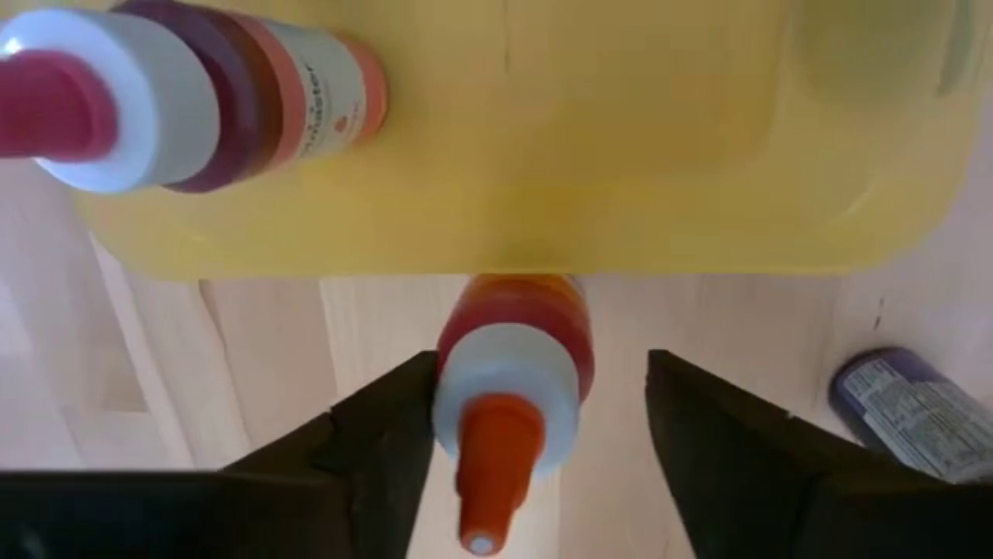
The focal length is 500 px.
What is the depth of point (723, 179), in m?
0.16
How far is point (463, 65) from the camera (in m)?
0.16
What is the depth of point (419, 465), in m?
0.09
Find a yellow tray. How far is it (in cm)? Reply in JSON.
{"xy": [629, 134], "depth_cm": 16.1}
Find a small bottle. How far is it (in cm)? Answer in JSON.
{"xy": [515, 343], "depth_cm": 9.3}
